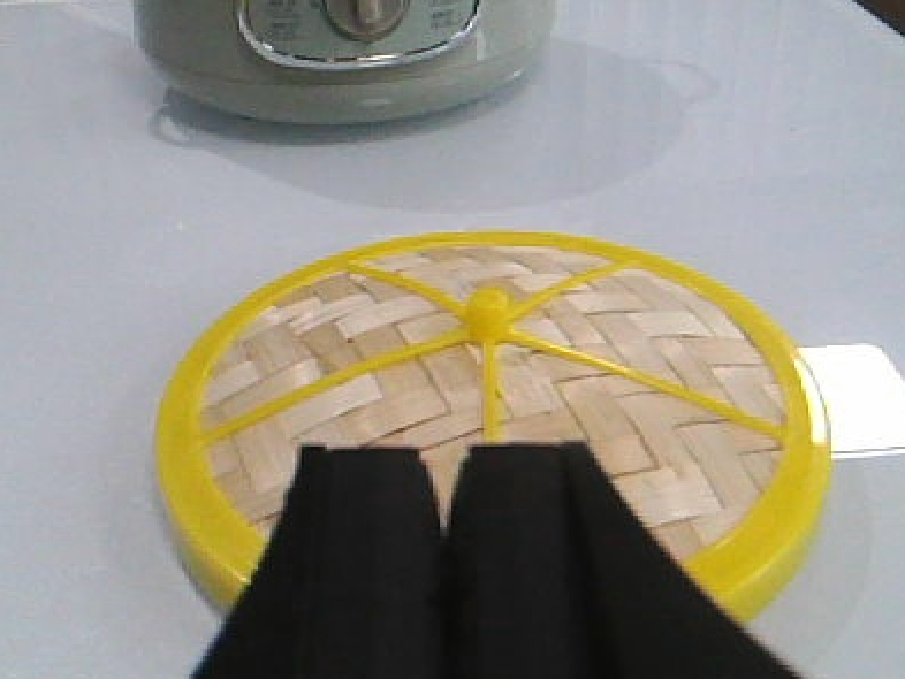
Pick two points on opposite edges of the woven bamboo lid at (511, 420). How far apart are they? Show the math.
Physical size ≈ 21.5 cm
Edge pixels: (162, 411), (825, 429)
Apparent size = √((825 − 162)² + (429 − 411)²) = 663 px
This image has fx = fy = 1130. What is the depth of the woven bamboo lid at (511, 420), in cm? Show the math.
Distance from the camera = focal length × physical size ÷ apparent size = 1130 × 21.5 ÷ 663 = 36.6 cm
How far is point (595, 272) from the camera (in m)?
0.431
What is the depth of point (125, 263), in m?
0.506
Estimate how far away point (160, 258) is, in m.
0.507
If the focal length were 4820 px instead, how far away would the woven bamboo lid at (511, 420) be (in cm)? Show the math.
Distance from the camera = focal length × physical size ÷ apparent size = 4820 × 21.5 ÷ 663 = 156.3 cm
